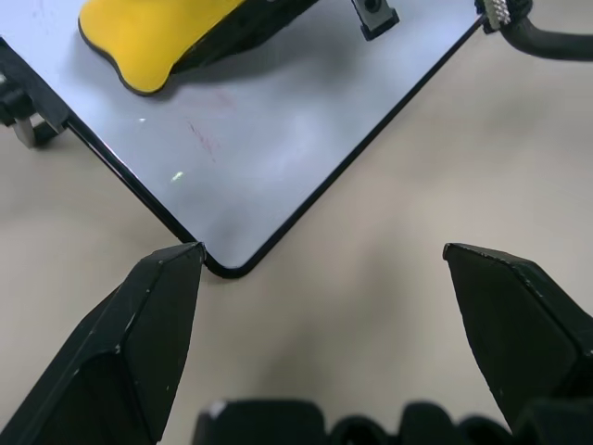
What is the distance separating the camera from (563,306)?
0.214 feet

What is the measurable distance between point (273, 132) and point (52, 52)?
0.291ft

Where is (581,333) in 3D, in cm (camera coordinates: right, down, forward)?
(4.8, 1.8, 6.0)

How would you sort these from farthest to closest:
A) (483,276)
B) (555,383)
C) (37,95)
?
(37,95)
(483,276)
(555,383)

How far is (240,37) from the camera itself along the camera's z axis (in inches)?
5.33

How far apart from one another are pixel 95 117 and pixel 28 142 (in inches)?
2.60

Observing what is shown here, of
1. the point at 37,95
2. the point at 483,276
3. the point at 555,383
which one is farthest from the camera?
the point at 37,95

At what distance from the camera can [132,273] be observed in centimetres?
7.4

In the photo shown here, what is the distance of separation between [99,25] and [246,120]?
64 mm

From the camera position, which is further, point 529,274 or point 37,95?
point 37,95

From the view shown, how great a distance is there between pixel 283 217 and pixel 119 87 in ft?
0.274

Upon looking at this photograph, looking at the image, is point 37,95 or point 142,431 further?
point 37,95

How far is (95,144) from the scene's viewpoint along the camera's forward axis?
135mm

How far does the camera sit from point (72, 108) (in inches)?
5.22

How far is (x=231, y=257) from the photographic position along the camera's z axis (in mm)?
150

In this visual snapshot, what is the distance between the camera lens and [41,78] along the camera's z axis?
0.401 feet

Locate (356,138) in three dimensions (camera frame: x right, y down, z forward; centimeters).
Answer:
(3.0, -4.3, 18.3)

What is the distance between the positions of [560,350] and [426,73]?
184mm

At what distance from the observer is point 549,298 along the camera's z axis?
67 mm

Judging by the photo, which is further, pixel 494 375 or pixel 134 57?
pixel 134 57

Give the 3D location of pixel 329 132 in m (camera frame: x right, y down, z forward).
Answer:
(0.016, -0.044, 0.176)

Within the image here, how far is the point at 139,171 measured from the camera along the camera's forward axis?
0.455 feet
